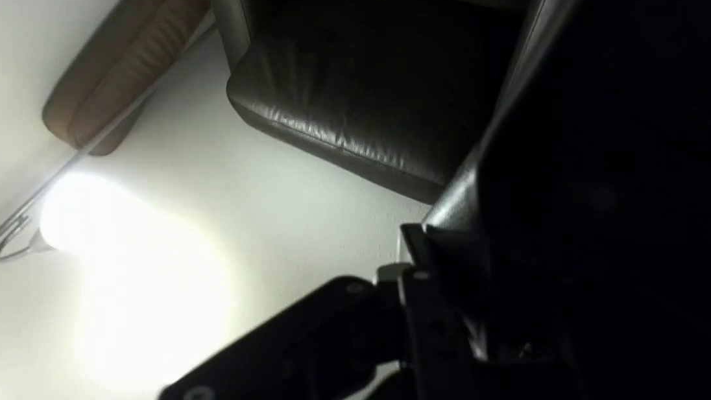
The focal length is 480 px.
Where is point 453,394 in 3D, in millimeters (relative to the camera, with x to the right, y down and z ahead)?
(16, 32, 77)

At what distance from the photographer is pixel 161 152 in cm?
125.2

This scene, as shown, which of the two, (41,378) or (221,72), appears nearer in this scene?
(41,378)

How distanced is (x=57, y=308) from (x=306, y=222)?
63.4 centimetres

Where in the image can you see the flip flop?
[610, 156]

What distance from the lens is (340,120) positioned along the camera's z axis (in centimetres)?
105.4

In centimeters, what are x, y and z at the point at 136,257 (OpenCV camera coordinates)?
(-54.2, 14.3, 116.8)

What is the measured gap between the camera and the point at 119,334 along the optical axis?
111.6cm

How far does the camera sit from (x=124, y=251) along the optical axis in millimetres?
1172

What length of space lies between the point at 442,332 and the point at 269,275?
1092mm

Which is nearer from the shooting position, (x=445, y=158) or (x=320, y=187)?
(x=445, y=158)

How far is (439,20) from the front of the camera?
3.663ft

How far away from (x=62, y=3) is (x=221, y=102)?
40.9 cm

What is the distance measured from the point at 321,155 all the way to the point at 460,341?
40.92 inches

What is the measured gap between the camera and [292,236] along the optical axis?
1180mm

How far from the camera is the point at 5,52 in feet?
3.31

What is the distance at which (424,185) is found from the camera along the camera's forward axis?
101.2 centimetres
